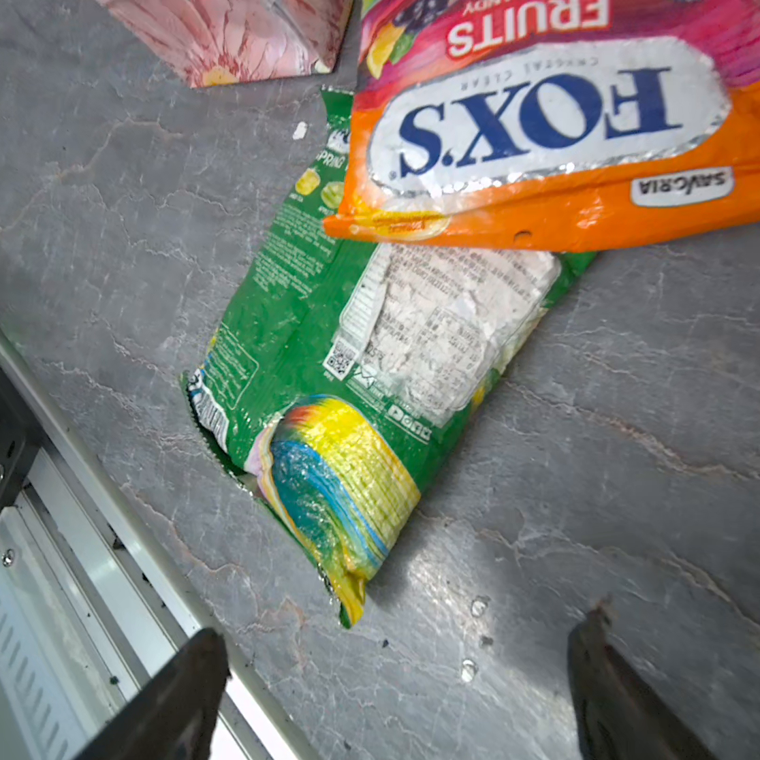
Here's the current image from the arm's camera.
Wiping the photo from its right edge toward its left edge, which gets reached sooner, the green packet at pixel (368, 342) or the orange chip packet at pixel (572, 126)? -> the orange chip packet
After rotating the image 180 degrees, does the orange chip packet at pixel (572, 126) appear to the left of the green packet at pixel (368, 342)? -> yes
